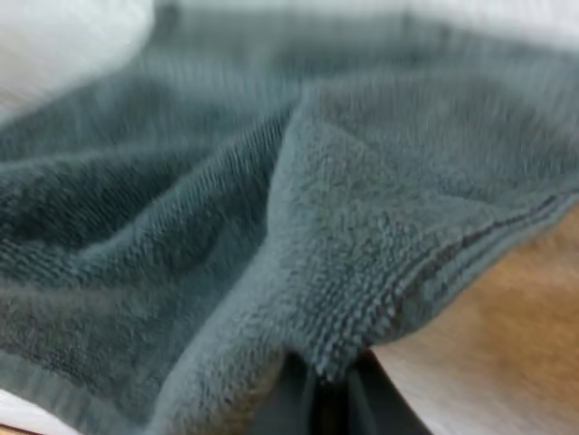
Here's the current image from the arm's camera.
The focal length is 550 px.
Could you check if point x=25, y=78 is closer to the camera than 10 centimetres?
nope
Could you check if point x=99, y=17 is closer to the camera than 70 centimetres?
yep
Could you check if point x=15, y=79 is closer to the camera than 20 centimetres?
nope
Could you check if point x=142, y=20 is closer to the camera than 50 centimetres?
yep
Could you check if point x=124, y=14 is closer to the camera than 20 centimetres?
nope
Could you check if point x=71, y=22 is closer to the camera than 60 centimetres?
yep
